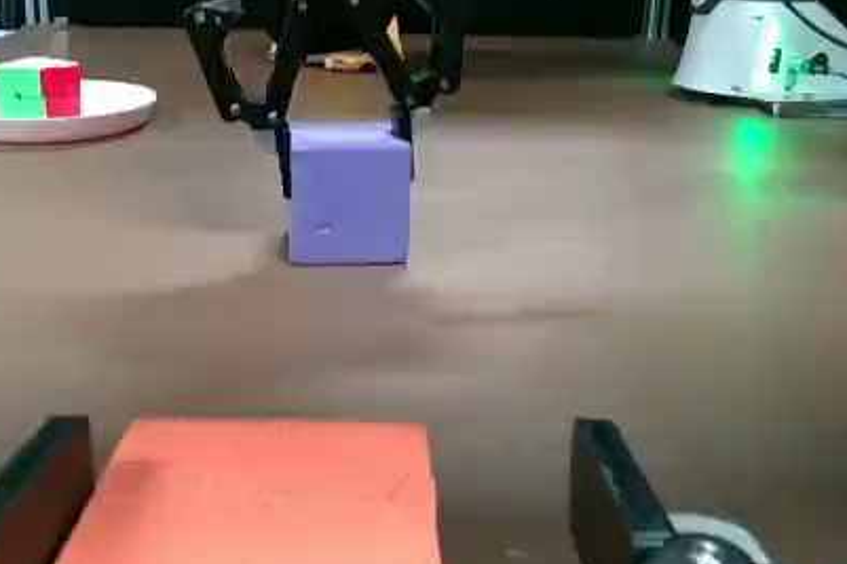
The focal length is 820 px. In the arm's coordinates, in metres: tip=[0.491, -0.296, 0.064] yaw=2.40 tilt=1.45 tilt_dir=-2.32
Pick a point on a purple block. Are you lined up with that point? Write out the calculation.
Purple block: at (349, 191)
Going straight down, the gripper lands at: (336, 453)
Error right in the image ≈ -0.010 m
Error up in the image ≈ 0.248 m
Image right, in the arm's axes = (cos(yaw), sin(yaw)) = (cos(2.40), sin(2.40)) = (-0.737, 0.675)
Image up, in the arm's axes = (-sin(yaw), cos(yaw)) = (-0.675, -0.737)
Move = error right × image right + error up × image up = -0.010 × (-0.737, 0.675) + 0.248 × (-0.675, -0.737) = (-0.160, -0.190) m
Goal = tip + move = (0.491, -0.296) + (-0.160, -0.190) = (0.331, -0.486) m
Distance to move = √((-0.160)² + (-0.190)²) = 0.248 m
Lined up (within 0.02 m)? 0.248 ≥ 0.02, so no
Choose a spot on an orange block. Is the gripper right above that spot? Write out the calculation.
Orange block: at (267, 535)
Going straight down, the gripper lands at: (336, 453)
Error right in the image ≈ -0.010 m
Error up in the image ≈ -0.023 m
Image right, in the arm's axes = (cos(yaw), sin(yaw)) = (cos(2.40), sin(2.40)) = (-0.737, 0.675)
Image up, in the arm's axes = (-sin(yaw), cos(yaw)) = (-0.675, -0.737)
Move = error right × image right + error up × image up = -0.010 × (-0.737, 0.675) + (-0.023) × (-0.675, -0.737) = (0.023, 0.010) m
Goal = tip + move = (0.491, -0.296) + (0.023, 0.010) = (0.514, -0.286) m
Distance to move = √(0.023² + 0.010²) = 0.025 m
Lined up (within 0.02 m)? 0.025 ≥ 0.02, so no
